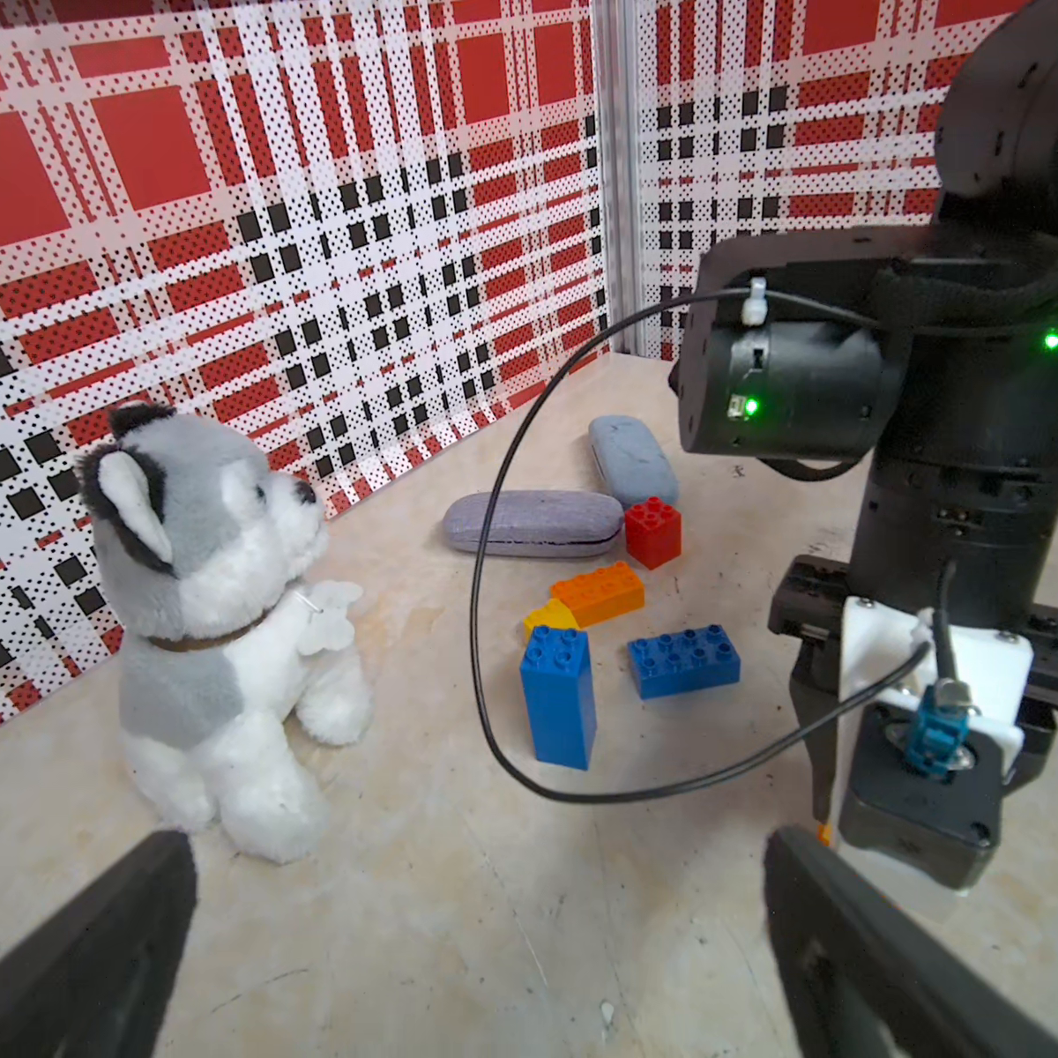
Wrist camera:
If a crop mistakenly cut the stuffed dog out of the photo, which half was kept, right or left?
A: right
B: left
Answer: A
Should a gripper that must stay clear of the blue brick at (560, 651) avoid moving left from the stuffed dog, as seen by the camera?
A: yes
B: no
Answer: B
If they were exactly equal in size, which would fill more of the frame: the orange brick at (607, 592) or the stuffed dog?
A: the stuffed dog
B: the orange brick
Answer: A
Would a negative result for the width of the blue brick at (560, 651) minus the width of the stuffed dog indicate a calculation mistake?
A: no
B: yes
Answer: A
